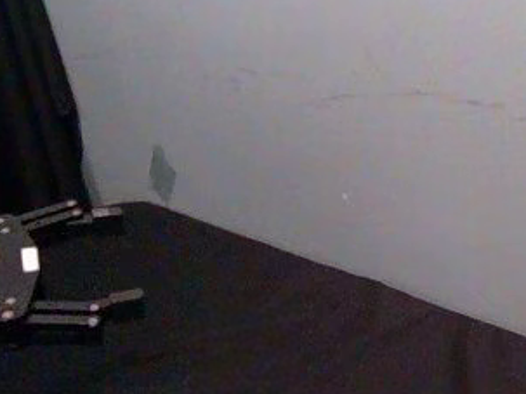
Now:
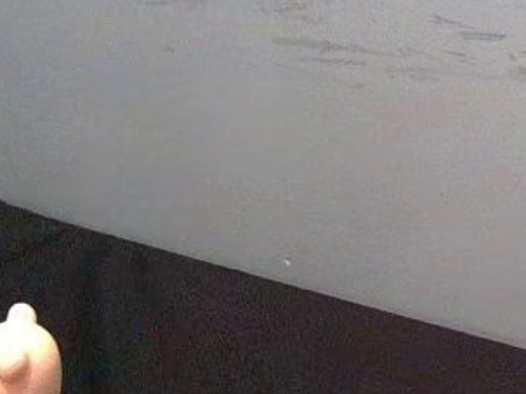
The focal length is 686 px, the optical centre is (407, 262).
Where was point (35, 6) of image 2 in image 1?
[423, 124]
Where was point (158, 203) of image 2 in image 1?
[516, 291]
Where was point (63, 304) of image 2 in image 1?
[439, 381]
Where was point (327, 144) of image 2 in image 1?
out of view
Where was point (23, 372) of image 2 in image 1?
moved
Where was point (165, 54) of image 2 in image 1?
out of view
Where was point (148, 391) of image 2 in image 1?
out of view
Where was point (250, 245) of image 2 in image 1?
out of view
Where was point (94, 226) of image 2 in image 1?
[456, 307]
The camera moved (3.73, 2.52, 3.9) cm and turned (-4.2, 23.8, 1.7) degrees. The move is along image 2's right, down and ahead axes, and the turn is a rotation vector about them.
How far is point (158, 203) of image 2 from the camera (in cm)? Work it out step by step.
Same point in image 1: (516, 291)
Lens distortion: small
Without the rotation = (516, 291) rotated by (4.2, -23.8, -1.7) degrees = (226, 241)
Parallax in x = 226 - 158 = 68 px
Pixels from centre = 226 - 407 = -181 px
Depth = (focal length × move right - pixels from centre × move ahead) / parallax = (686 × 3.73 - (-181) × 3.9) / 68 = (2558.78 - (-705.9)) / 68 = 3264.68 / 68 = 48.0 cm
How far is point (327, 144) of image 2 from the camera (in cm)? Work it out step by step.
Same point in image 1: out of view, so can't triangulate
Depth ≈ 41.4 cm
